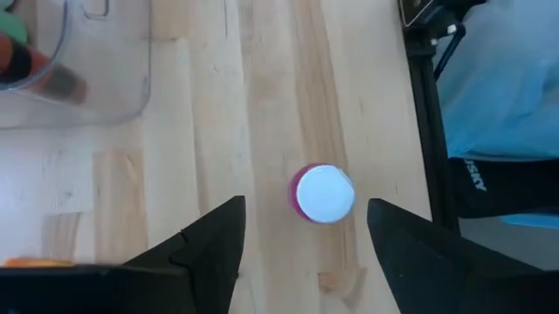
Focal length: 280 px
Depth reading at the white cap at column 322, row 194? Reply in plain English.
Relative to the camera, the white cap at column 322, row 194 sits at a depth of 5.3 inches.
Which sits further from the lens, the spot at column 82, row 46 or the spot at column 521, row 140? Reply in plain English.
Of the spot at column 521, row 140 and the spot at column 82, row 46, the more remote from the camera is the spot at column 521, row 140.
Let me know the depth of the spot at column 463, row 168. Reply in plain English.
The spot at column 463, row 168 appears at a camera distance of 19.5 inches.
What depth does the camera see the spot at column 162, row 112 at? Reply in plain English.
Relative to the camera, the spot at column 162, row 112 sits at a depth of 9.4 inches.
Tell me the distance between the camera and the spot at column 59, row 263. Reply in plain English.
The depth of the spot at column 59, row 263 is 8.9 inches.
What's the range from the camera to the spot at column 107, row 224? Reply in plain English.
Along the camera's viewing axis, the spot at column 107, row 224 is 9.1 inches out.
How far into the scene is the spot at column 122, row 135, counting from the camera? Reply in plain English.
The z-distance from the camera to the spot at column 122, row 135 is 9.4 inches.
Straight-line distance, the white cap at column 322, row 194 to the spot at column 463, row 168? Reply in plain English.
The actual distance between the white cap at column 322, row 194 and the spot at column 463, row 168 is close to 18.5 inches.
